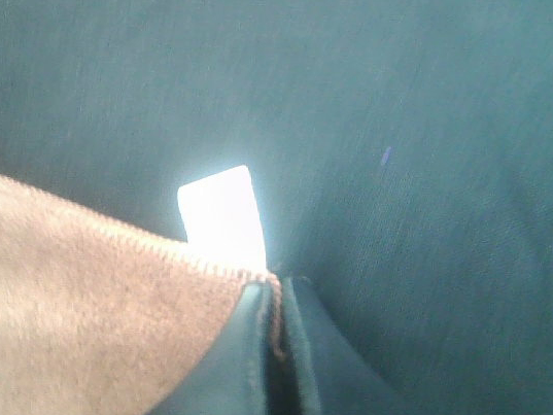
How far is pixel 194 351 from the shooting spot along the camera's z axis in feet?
0.389

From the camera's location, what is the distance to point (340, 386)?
0.249 ft

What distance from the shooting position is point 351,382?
0.253ft

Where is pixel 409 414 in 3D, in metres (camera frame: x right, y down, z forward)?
(0.017, 0.027, 0.068)

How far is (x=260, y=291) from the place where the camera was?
0.108 m

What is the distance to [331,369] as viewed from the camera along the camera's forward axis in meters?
0.081

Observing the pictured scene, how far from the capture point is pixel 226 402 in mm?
72

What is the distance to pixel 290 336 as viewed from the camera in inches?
3.73

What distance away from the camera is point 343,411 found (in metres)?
0.069

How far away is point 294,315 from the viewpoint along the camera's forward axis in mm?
98
